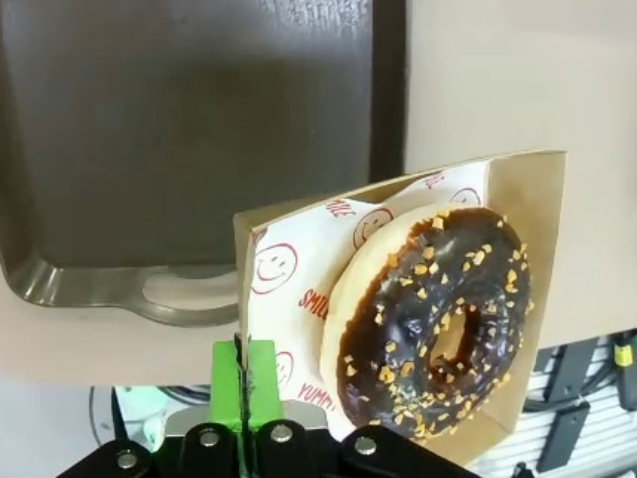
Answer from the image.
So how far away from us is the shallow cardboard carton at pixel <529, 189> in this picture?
18.5 centimetres
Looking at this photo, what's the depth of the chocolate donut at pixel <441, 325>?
17.5 centimetres
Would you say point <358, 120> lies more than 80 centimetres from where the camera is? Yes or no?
no
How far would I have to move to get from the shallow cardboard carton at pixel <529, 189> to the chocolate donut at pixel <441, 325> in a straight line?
5.9 centimetres
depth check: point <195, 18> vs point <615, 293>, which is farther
point <615, 293>
